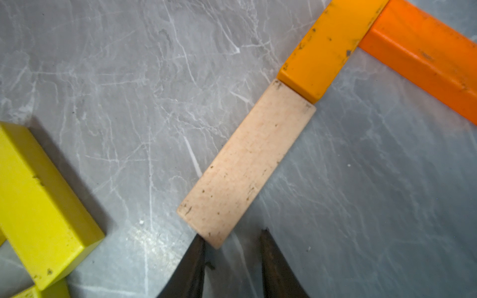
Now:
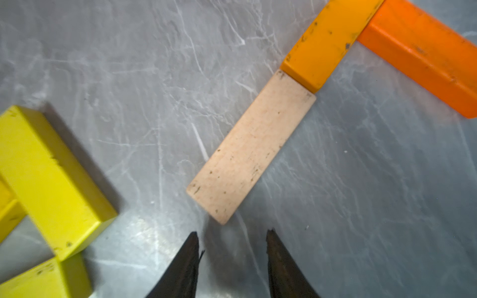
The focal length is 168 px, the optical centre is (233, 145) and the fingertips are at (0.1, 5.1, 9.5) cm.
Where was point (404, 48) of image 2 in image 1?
[409, 54]
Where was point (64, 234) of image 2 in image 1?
[44, 261]
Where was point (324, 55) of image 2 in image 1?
[323, 63]
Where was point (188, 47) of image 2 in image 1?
[180, 56]
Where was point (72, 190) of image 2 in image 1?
[54, 212]
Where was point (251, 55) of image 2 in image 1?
[246, 64]
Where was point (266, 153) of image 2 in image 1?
[262, 169]
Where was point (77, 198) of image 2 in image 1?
[59, 220]
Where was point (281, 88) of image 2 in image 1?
[278, 99]
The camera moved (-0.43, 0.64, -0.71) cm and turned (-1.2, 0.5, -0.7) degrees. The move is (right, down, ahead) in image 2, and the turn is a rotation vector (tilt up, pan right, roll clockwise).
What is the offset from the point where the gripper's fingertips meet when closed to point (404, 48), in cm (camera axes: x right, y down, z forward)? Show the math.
Same point in image 1: (409, 54)
Lens distortion: small
Without the rotation = (409, 54) rotated by (1.2, -0.5, 0.7) degrees = (409, 52)
Shift in x = 409 - 404 = 5 px, too small to triangulate
Estimated depth ≈ 10.7 cm
Right of the camera ≈ 11.0 cm
Down from the camera ≈ -5.8 cm
Offset = (right, down, depth) - fingertips = (11.0, -5.8, 10.7) - (0.1, 5.1, 9.5) = (10.9, -10.9, 1.2) cm
Between the fingers? no
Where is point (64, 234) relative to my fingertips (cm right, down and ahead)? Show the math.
Same point in image 1: (44, 261)
Lens distortion: small
Without the rotation = (44, 261) rotated by (1.2, -0.5, 0.7) degrees = (42, 255)
Shift in x = 42 - 64 = -22 px
Pixels from centre = 42 - 233 = -191 px
Depth = (focal length * move right - pixels from centre * move ahead) / shift = (168 * (-0.43) - (-191) * (-0.71)) / (-22) = (-72.24 - 135.61) / (-22) = -207.85 / (-22) = 9.4 cm
Right of the camera ≈ -9.5 cm
Down from the camera ≈ 4.7 cm
Offset = (right, down, depth) - fingertips = (-9.5, 4.7, 9.4) - (0.1, 5.1, 9.5) = (-9.6, -0.4, -0.1) cm
Between the fingers? no
